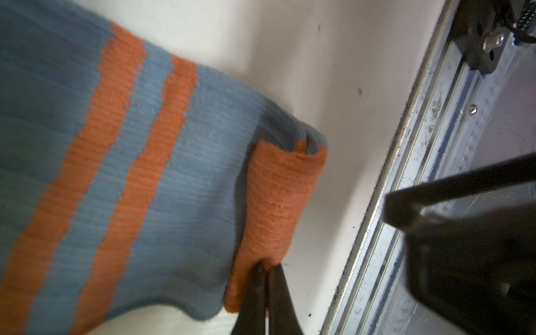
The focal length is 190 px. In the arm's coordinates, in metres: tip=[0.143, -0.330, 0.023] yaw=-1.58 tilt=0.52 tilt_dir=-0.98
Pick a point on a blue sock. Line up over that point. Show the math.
Blue sock: at (203, 174)
Spot straight below the gripper: (257, 261)
Error right in the picture ≈ -0.026 m
Error up in the picture ≈ 0.050 m
Picture right, in the arm's axes = (cos(yaw), sin(yaw)) = (cos(-1.58), sin(-1.58)) = (-0.009, -1.000)
Picture up, in the arm's axes = (-sin(yaw), cos(yaw)) = (1.000, -0.009)
Move = error right × picture right + error up × picture up = -0.026 × (-0.009, -1.000) + 0.050 × (1.000, -0.009) = (0.050, 0.026) m
Target = tip + move = (0.143, -0.330) + (0.050, 0.026) = (0.193, -0.304) m
Length of the move = √(0.050² + 0.026²) = 0.056 m
Lined up already (within 0.02 m)? 0.056 ≥ 0.02, so no
